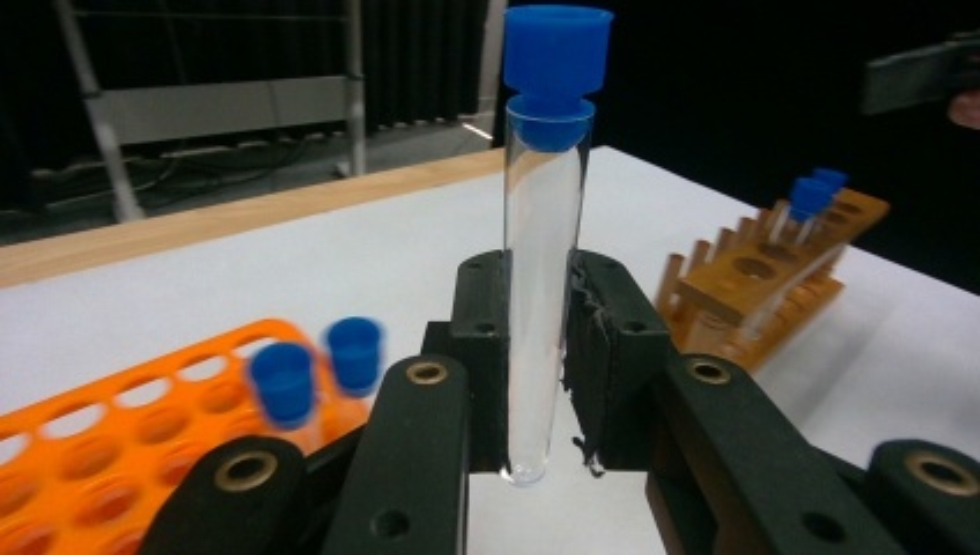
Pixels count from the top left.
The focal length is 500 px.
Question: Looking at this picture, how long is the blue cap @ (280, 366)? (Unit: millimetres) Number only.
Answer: 22

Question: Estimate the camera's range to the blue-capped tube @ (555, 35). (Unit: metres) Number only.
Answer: 0.061

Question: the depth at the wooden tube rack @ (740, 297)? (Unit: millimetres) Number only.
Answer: 235

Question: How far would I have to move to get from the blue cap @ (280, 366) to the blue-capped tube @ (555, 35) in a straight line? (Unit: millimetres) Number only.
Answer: 102

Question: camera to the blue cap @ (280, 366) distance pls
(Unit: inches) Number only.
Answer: 4.9

